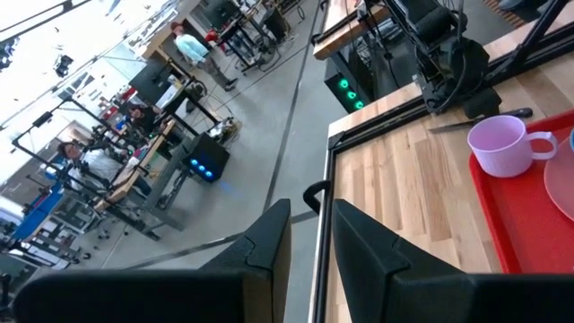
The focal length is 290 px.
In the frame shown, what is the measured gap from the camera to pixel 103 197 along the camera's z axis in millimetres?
3381

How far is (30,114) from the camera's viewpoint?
4771 millimetres

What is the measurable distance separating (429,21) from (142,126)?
13.487ft

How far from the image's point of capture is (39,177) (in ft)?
15.893

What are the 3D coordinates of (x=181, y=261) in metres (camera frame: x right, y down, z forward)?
(-1.162, 1.049, 3.115)

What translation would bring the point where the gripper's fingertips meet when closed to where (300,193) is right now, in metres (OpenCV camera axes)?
(0.082, 0.237, 2.447)

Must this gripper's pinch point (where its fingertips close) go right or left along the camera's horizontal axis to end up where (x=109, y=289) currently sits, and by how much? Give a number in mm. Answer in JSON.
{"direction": "left", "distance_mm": 32}

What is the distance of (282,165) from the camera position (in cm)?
309.2

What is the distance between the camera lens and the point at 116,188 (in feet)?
11.001

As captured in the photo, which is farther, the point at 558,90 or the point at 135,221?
the point at 135,221

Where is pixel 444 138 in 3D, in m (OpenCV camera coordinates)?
(0.389, -0.064, 0.724)

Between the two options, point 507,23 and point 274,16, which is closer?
point 507,23

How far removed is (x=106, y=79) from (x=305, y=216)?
15.742ft

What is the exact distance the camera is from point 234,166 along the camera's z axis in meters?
3.897

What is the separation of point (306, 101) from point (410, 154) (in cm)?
311.7

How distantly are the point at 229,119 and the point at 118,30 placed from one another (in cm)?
295.9

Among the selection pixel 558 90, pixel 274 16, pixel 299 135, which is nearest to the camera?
pixel 558 90

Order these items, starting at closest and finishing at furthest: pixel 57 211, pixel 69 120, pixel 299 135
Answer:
pixel 299 135 < pixel 69 120 < pixel 57 211

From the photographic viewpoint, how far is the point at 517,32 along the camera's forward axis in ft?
2.534

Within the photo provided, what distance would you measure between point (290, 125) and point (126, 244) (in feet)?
10.444

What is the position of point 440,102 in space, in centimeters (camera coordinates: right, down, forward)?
(38.9, -15.8, 74.2)

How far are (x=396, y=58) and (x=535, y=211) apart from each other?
2670mm

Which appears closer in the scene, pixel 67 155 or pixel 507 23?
pixel 507 23

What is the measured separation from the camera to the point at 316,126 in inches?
124.28

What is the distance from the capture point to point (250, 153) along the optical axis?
383.9cm

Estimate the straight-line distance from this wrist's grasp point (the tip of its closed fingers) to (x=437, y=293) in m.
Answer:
0.066

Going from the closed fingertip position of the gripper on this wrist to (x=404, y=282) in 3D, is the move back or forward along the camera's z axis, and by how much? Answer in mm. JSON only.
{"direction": "back", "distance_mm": 54}
